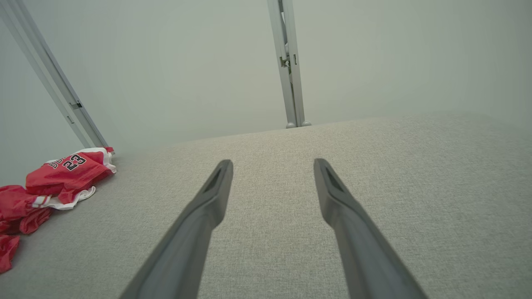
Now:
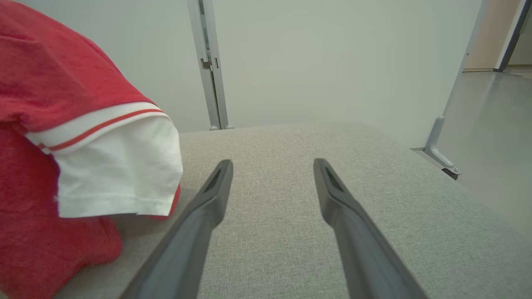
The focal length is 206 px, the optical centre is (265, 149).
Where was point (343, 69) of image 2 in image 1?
[443, 51]
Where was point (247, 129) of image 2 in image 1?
[337, 125]
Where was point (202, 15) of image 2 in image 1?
[281, 12]
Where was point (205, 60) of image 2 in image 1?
[284, 57]
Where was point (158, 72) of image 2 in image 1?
[240, 74]
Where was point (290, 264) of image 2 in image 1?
[428, 281]
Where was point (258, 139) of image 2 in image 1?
[353, 137]
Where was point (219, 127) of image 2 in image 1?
[296, 124]
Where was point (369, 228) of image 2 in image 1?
on the gripper
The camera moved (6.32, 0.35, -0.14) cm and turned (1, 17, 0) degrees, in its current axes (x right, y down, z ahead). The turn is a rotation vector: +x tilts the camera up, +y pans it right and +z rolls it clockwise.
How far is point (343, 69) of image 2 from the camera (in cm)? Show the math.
In image 1: (443, 51)
Lens distortion: too large to triangulate
Estimated depth ≈ 78.8 cm
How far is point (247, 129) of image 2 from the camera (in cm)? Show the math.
In image 1: (337, 125)
Lens distortion: small
With the camera's turn undone = (337, 125) rotated by (-1, -17, 0) degrees = (273, 130)
Shift in x = 273 - 247 = 26 px
Pixels from centre = 273 - 265 = 8 px
Depth = (focal length × move right - pixels from centre × move ahead) / shift = (206 × 6.32 - 8 × (-0.14)) / 26 = (1301.92 - (-1.12)) / 26 = 1303.04 / 26 = 50.1 cm
